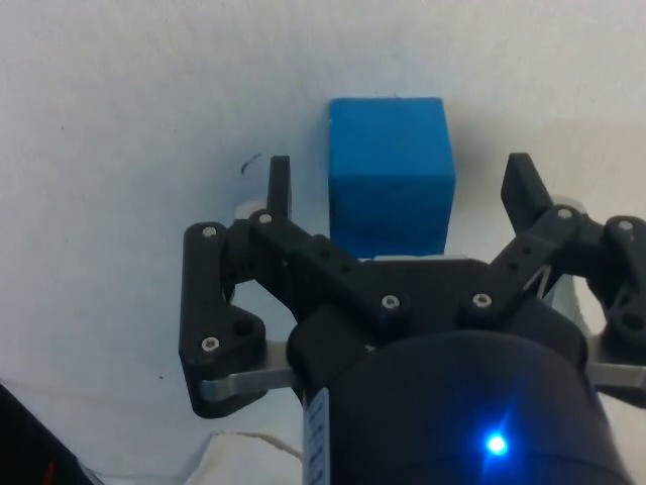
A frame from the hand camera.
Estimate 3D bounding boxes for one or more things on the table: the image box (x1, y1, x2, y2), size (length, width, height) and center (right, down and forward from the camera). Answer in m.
1. blue cube: [329, 98, 455, 258]; [0.047, 0.044, 0.052]; [0.027, -0.029, 0.263] m

